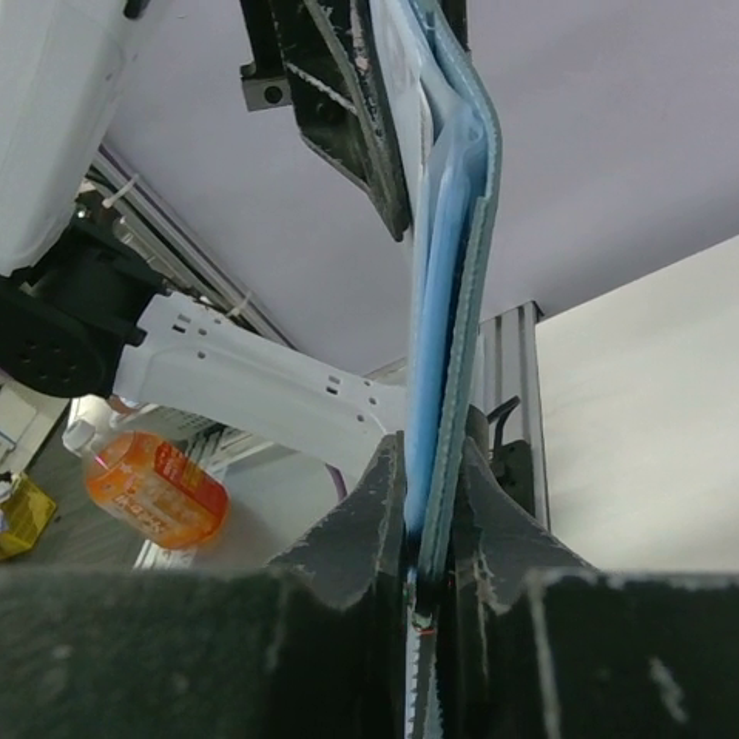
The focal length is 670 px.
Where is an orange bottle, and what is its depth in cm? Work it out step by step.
Location: (148, 485)
Opposite edges: (69, 430), (218, 530)
Apparent span = sqrt((218 - 69)^2 + (530 - 430)^2) = 179 px
Real span ≈ 20.2 cm
Distance = focal length * real span / apparent span = 670 * 20.2 / 179 = 75.6 cm
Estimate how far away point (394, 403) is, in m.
0.471
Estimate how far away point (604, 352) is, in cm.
64.6
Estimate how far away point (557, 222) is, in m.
0.706
